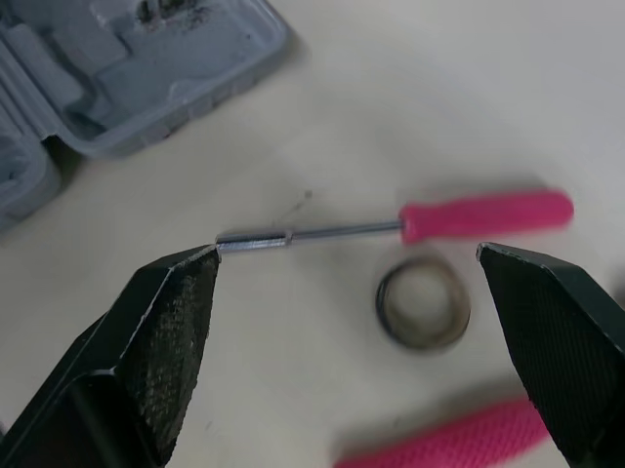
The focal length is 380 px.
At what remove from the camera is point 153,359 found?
63 millimetres

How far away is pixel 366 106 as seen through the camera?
0.672 ft

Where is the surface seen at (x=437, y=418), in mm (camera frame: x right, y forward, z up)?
(53, 160, -78)

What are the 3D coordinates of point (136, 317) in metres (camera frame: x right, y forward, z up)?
(-0.028, 0.061, -0.013)

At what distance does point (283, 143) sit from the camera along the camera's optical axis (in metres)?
0.194

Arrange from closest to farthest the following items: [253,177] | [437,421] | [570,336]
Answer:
[570,336], [437,421], [253,177]

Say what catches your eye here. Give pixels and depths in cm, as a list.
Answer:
- red screwdriver (410, 229): 17.7 cm
- tape roll (424, 302): 17.6 cm

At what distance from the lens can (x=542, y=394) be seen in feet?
0.239

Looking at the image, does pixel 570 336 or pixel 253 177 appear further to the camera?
pixel 253 177

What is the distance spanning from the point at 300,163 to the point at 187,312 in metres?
0.127

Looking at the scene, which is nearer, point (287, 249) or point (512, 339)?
point (512, 339)

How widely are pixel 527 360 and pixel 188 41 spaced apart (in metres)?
0.206

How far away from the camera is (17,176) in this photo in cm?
16.5

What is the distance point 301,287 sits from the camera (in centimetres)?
17.2

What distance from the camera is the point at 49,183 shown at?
0.163 metres

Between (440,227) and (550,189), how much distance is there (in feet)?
0.245

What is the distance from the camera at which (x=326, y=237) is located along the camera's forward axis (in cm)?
17.9

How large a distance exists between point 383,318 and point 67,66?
0.632 feet
